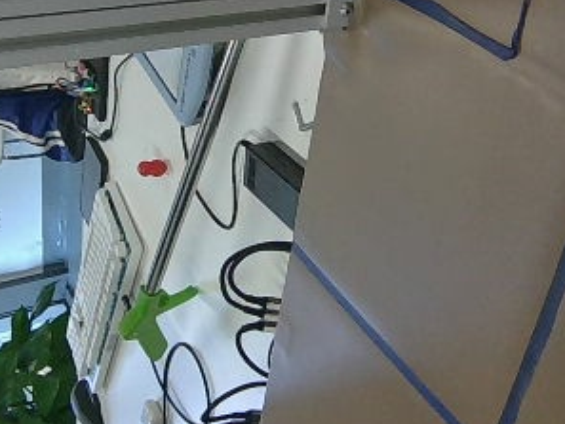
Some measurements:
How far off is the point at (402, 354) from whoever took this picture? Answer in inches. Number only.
25.0

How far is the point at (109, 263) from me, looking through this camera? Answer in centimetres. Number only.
131.5

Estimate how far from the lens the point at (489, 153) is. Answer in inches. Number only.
20.4

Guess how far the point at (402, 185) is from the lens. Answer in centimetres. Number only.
59.3

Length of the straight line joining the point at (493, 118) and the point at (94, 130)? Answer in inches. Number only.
35.9

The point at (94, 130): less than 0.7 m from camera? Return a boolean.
false

